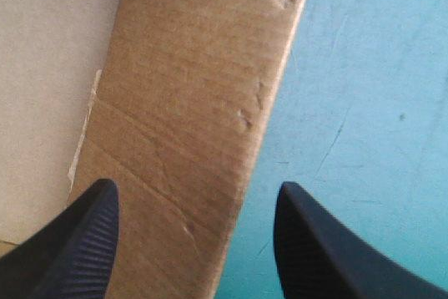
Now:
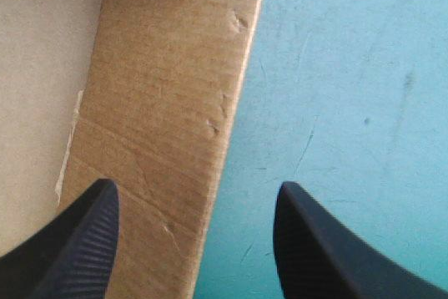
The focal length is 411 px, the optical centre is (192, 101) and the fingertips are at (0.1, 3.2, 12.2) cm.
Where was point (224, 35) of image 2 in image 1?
[266, 12]
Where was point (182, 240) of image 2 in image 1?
[203, 244]
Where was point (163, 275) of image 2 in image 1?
[180, 280]
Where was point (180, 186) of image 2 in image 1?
[204, 184]
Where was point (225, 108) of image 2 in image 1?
[261, 99]
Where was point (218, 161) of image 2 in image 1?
[249, 159]
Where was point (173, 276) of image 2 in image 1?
[191, 283]
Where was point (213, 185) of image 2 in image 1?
[242, 186]
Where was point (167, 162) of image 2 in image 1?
[190, 155]
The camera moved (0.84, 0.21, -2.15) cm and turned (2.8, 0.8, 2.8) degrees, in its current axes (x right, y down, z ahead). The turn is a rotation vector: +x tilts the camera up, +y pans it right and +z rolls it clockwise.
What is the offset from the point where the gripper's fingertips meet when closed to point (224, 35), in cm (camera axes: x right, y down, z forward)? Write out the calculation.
Match in image 1: (266, 12)
Lens distortion: small
With the camera's turn undone = (266, 12) rotated by (-2.8, -0.8, -2.8) degrees = (256, 30)
Parallax in x = 256 - 224 = 32 px
Pixels from centre = 256 - 192 = 64 px
Depth = (focal length × move right - pixels from centre × move ahead) / parallax = (411 × 0.84 - 64 × (-2.15)) / 32 = (345.24 - (-137.6)) / 32 = 482.84 / 32 = 15.1 cm
Right of the camera = (x - centre x) × depth / focal length = (224 - 192) × 15.1 / 411 = 1.2 cm
Down from the camera = (y - centre y) × depth / focal length = (35 - 101) × 15.1 / 411 = -2.4 cm
Offset = (right, down, depth) - fingertips = (1.2, -2.4, 15.1) - (0.1, 3.2, 12.2) = (1.1, -5.6, 2.9) cm
Between the fingers? no
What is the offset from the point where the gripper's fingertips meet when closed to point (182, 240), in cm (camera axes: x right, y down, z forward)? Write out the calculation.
Match in image 1: (203, 244)
Lens distortion: small
With the camera's turn undone = (203, 244) rotated by (-2.8, -0.8, -2.8) degrees = (205, 266)
Parallax in y = 266 - 240 = 26 px
Pixels from centre = 266 - 101 = 165 px
Depth = (focal length × move down - pixels from centre × move ahead) / parallax = (411 × 0.21 - 165 × (-2.15)) / 26 = (86.31 - (-354.75)) / 26 = 441.06 / 26 = 17.0 cm
Right of the camera = (x - centre x) × depth / focal length = (182 - 192) × 17.0 / 411 = -0.4 cm
Down from the camera = (y - centre y) × depth / focal length = (240 - 101) × 17.0 / 411 = 5.7 cm
Offset = (right, down, depth) - fingertips = (-0.4, 5.7, 17.0) - (0.1, 3.2, 12.2) = (-0.5, 2.5, 4.8) cm
Between the fingers? no
